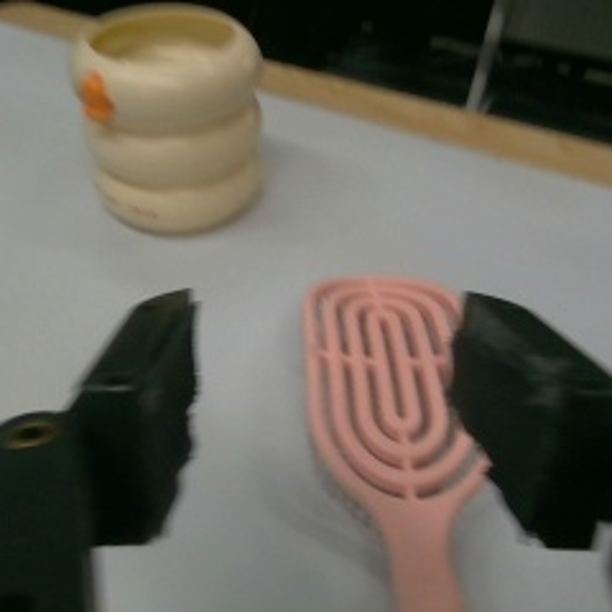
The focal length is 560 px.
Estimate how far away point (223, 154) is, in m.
0.298
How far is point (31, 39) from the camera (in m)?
0.532
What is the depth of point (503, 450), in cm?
8.2
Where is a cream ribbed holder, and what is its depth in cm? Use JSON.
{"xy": [189, 70], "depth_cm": 26.5}
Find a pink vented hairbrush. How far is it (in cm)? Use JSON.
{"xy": [399, 452], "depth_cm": 19.9}
